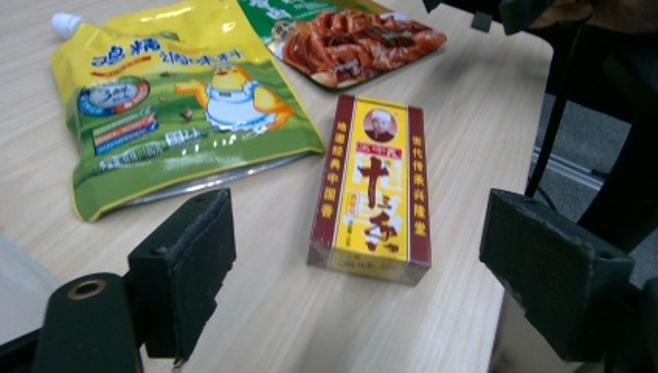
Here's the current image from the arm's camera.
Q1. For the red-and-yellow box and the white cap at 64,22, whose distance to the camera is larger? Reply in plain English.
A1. It would be the white cap.

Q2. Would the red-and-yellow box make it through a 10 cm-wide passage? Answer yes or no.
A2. yes

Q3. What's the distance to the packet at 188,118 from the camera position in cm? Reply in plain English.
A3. Depth: 19.9 cm.

